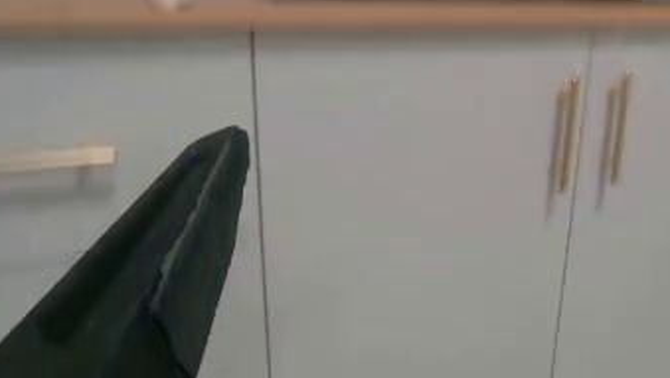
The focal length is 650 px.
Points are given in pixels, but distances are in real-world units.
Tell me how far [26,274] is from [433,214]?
44.8cm

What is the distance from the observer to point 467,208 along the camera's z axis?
0.842 m

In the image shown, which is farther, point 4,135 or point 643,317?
point 643,317

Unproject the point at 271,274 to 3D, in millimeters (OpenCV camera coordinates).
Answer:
(-71, 99, 788)

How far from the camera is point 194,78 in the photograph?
2.228 feet

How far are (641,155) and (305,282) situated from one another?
523 millimetres

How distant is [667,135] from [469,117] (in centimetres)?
34.8

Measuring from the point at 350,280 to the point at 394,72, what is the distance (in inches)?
10.49

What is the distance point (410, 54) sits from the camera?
736 mm

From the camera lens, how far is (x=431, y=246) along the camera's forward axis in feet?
2.769

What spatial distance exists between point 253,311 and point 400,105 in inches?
11.73

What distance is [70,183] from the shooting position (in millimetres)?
685

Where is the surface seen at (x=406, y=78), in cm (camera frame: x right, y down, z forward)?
(8.3, -12.9, 74.5)

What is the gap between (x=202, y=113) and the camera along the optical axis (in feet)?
2.282

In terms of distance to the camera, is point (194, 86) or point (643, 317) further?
point (643, 317)

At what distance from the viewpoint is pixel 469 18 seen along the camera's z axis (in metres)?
0.725

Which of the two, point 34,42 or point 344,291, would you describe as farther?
point 344,291

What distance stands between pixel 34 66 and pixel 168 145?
0.137 m

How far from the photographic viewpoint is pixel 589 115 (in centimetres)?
84.4

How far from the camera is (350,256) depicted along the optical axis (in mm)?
813

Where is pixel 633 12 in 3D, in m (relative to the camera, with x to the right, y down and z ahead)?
(0.389, -0.231, 0.787)
